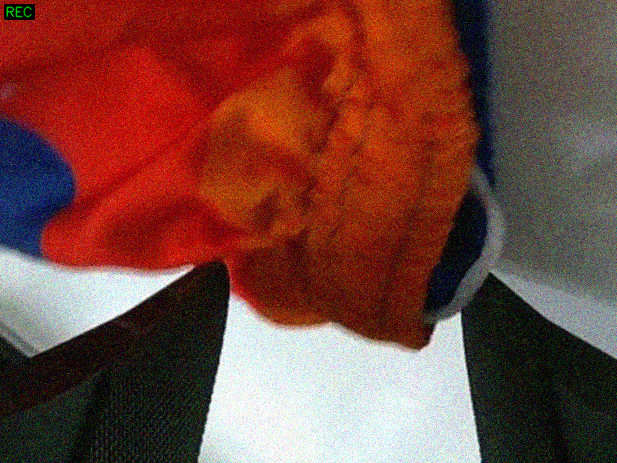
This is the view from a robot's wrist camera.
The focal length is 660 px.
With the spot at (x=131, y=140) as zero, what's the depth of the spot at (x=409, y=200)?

about -3.6 cm

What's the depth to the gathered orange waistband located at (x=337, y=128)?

about 11.5 cm

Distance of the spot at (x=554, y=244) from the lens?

about 13.6 cm

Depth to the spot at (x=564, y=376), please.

about 8.1 cm

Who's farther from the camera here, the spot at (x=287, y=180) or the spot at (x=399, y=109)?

the spot at (x=287, y=180)

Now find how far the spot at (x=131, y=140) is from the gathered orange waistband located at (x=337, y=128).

about 5.1 cm

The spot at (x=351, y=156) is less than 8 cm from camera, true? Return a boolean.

false

